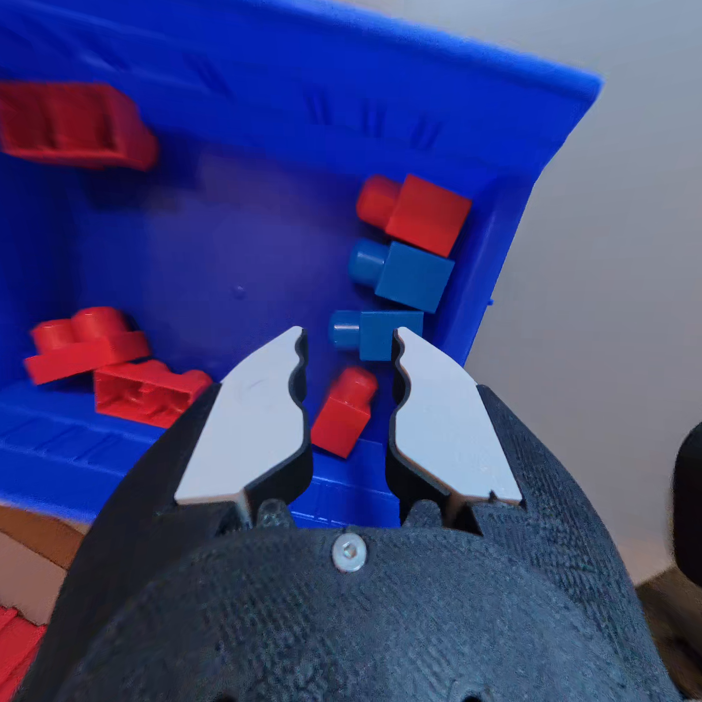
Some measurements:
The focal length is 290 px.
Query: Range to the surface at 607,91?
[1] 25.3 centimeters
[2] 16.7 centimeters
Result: 2
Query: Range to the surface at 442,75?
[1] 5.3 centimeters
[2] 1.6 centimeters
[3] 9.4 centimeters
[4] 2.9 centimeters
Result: 3
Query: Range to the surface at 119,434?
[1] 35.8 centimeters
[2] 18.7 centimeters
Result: 2
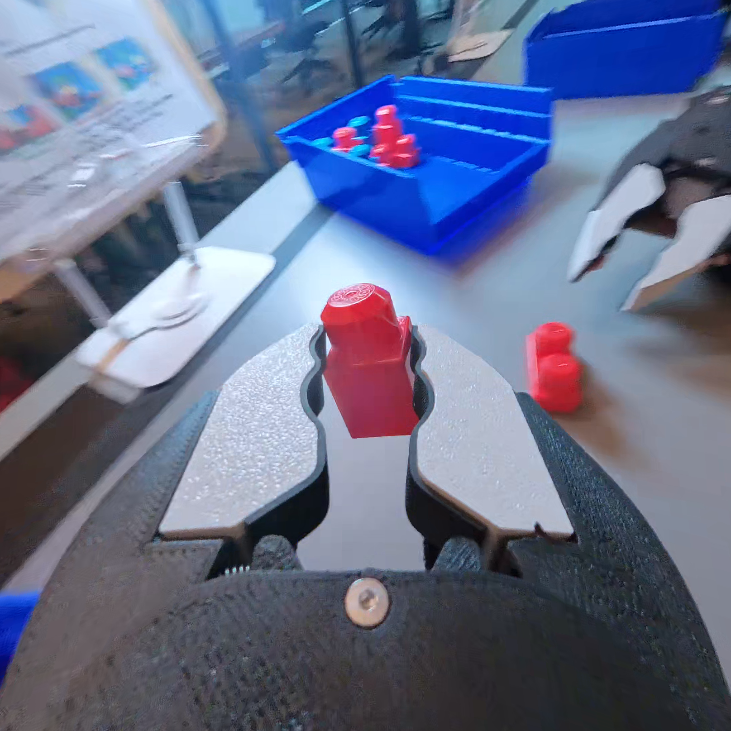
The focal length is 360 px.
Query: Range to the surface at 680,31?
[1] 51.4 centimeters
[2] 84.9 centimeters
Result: 1
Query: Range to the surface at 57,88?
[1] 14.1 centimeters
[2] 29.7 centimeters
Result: 2
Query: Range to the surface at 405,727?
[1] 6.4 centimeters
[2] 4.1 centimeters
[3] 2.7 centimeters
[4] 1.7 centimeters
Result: 2
